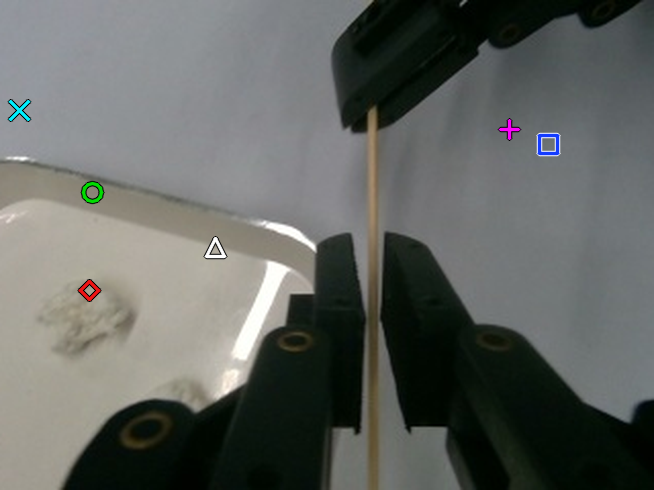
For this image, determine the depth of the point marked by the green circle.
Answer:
6.0 in
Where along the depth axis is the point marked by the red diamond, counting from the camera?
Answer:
5.6 in
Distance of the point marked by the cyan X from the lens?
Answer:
7.0 in
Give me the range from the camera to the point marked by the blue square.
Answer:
6.6 in
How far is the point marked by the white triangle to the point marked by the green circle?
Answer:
1.8 in
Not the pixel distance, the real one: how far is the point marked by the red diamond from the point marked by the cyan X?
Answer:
3.7 in
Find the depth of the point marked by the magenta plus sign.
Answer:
6.7 in
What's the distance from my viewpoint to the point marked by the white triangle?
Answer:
6.2 in
